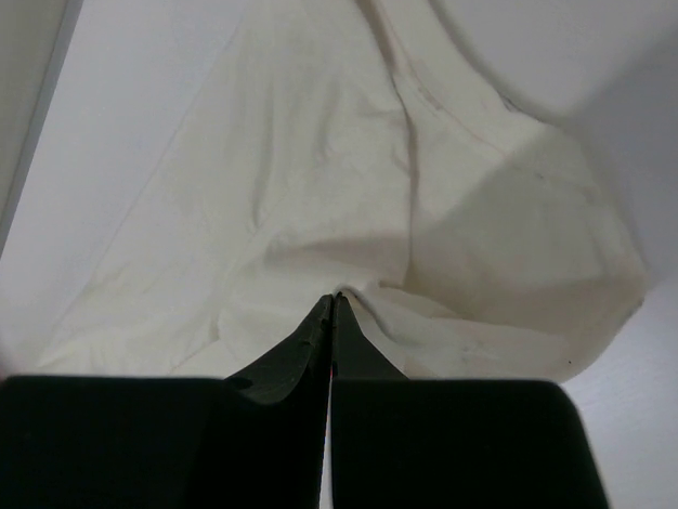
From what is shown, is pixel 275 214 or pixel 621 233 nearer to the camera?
pixel 621 233

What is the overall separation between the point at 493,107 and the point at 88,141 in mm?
338

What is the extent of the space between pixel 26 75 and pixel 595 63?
0.443m

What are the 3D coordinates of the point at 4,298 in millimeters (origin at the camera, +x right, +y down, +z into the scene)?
(-422, 55, 543)

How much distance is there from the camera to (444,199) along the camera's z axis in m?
0.222

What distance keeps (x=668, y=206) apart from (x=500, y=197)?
69 millimetres

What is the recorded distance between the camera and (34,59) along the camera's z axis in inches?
14.58

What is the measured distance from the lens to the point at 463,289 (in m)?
0.228

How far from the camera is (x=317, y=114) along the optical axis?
0.812ft

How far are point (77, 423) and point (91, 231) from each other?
0.427 m

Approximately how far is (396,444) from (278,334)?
0.276 metres

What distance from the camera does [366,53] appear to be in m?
0.223

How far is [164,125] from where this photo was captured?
0.316 m

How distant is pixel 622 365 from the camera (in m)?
0.197

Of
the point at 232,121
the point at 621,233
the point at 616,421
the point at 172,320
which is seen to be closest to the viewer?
the point at 621,233

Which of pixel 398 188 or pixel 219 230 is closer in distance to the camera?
pixel 398 188

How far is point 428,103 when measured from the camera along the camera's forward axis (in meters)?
0.214

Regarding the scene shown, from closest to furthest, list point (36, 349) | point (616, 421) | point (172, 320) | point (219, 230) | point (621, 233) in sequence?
point (621, 233), point (616, 421), point (219, 230), point (172, 320), point (36, 349)

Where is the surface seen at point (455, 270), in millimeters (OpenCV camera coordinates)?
(63, 8, 228)

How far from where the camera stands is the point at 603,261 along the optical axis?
0.190m

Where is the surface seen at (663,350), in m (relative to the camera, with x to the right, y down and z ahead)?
(0.147, 0.043, 0.187)

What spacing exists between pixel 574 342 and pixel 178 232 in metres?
0.282

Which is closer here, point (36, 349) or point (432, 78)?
point (432, 78)
